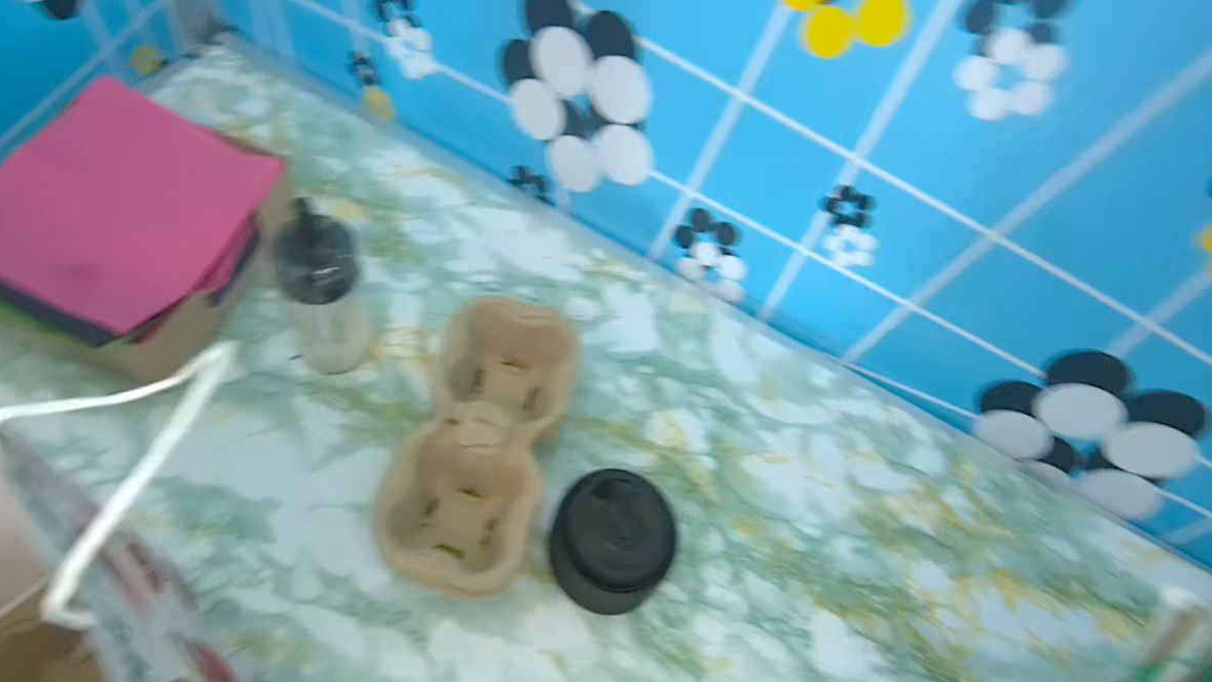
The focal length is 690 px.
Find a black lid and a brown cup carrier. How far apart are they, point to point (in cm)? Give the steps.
Black lid: at (611, 543), depth ≈ 46.7 cm
Brown cup carrier: at (459, 495), depth ≈ 50.6 cm
Offset across the image ≈ 10.9 cm
Depth offset = 50.6 − 46.7 = 3.9 cm
Total distance = √(offset across the image² + depth offset²) = √(10.9² + 3.9²) = 11.6 cm
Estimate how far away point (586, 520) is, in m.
0.474
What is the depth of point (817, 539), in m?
0.542
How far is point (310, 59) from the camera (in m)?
0.761
